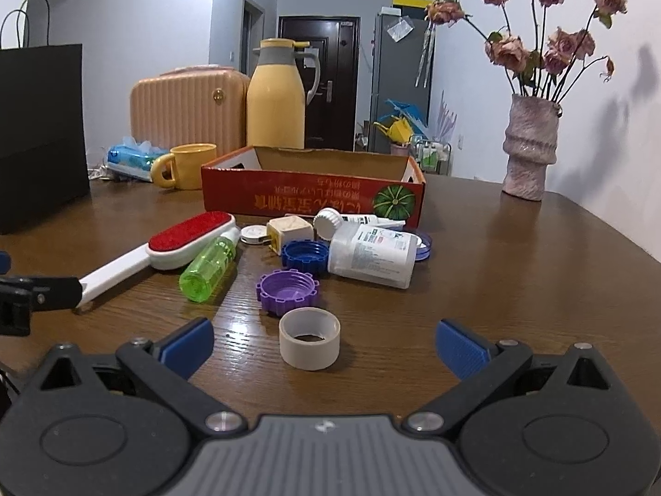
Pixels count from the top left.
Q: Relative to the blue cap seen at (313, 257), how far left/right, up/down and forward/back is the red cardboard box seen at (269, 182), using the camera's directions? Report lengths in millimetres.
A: left: 66 mm / up: 100 mm / forward: 103 mm
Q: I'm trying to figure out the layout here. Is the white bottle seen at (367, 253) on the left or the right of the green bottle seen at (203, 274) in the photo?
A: right
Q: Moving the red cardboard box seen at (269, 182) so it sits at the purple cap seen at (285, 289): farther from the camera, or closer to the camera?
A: closer
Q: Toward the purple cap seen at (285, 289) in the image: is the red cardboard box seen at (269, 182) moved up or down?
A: down
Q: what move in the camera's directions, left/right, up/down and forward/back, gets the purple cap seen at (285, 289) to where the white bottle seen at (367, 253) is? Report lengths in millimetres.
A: right: 77 mm / up: 32 mm / forward: 15 mm
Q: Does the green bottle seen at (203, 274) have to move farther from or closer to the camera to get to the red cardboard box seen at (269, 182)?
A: farther
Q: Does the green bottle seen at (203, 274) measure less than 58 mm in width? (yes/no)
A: yes
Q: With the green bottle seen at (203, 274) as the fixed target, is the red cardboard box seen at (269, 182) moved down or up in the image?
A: down
